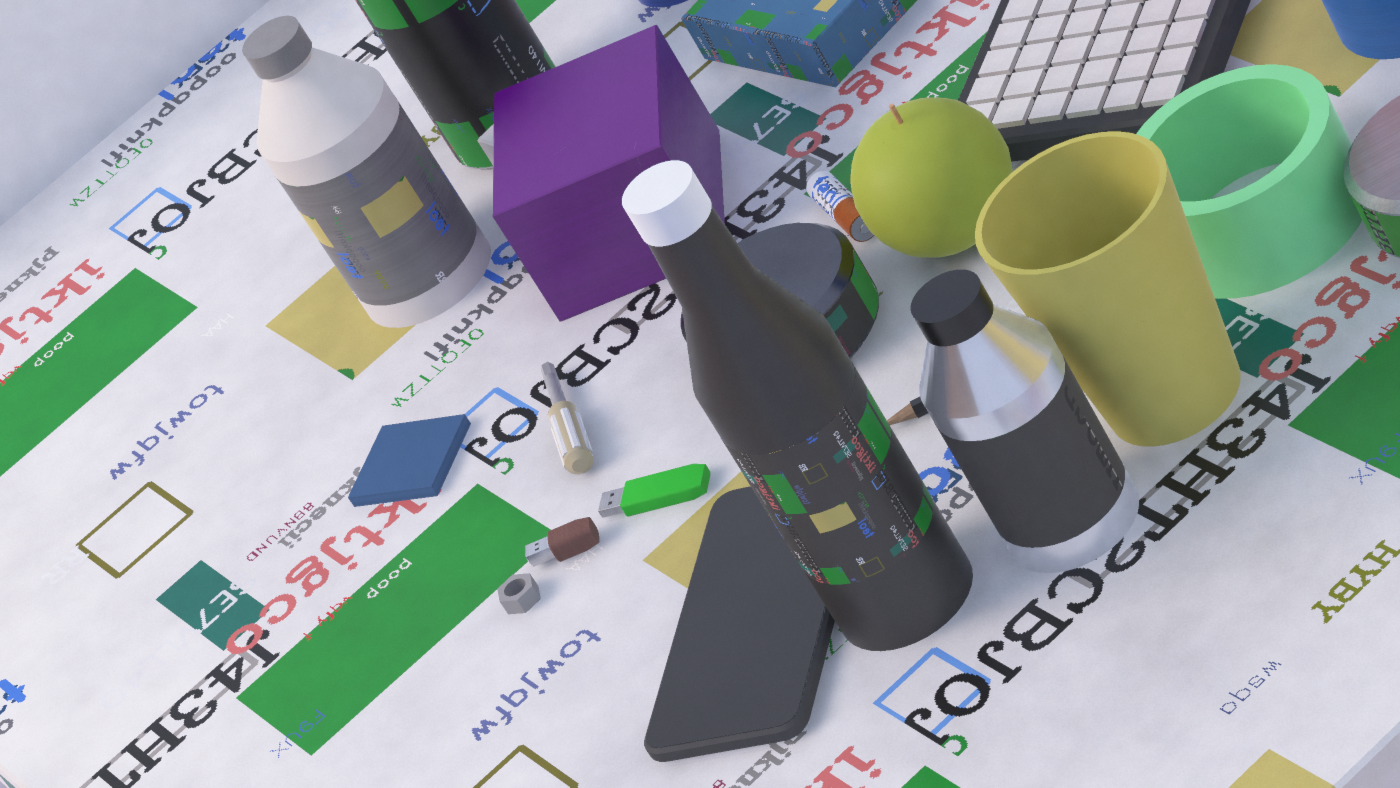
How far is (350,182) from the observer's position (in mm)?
2160

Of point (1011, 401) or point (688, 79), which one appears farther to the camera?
point (688, 79)

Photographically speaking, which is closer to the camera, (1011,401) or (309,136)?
(1011,401)

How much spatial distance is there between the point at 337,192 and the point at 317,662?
0.794 ft

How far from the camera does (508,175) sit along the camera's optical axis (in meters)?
2.137

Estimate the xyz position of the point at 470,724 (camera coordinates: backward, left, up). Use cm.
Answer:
(-196.5, 9.8, -14.1)

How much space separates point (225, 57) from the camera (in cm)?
249.0

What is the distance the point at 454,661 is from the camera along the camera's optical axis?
6.572 feet

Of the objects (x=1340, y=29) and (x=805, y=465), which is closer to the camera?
(x=805, y=465)

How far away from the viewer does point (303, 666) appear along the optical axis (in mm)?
2051

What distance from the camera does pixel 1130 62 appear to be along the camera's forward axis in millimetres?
2070

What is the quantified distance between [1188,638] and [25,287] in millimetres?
828

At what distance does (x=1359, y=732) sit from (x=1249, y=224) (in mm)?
276

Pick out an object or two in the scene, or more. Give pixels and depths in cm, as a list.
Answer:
- tile (409,460): 211.9 cm
- cup (1115,283): 182.6 cm

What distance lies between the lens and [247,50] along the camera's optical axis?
2.149m

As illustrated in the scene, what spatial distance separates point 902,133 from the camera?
2021 millimetres

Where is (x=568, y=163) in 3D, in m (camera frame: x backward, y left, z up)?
(-2.121, 0.060, 0.106)

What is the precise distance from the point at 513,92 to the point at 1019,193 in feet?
1.250
